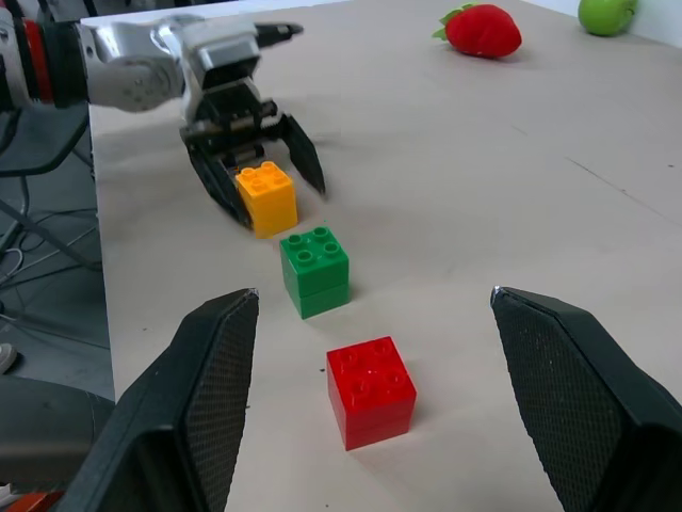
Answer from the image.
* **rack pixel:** No rack in view
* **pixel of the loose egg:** Loose egg not found
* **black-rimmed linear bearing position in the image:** Not found
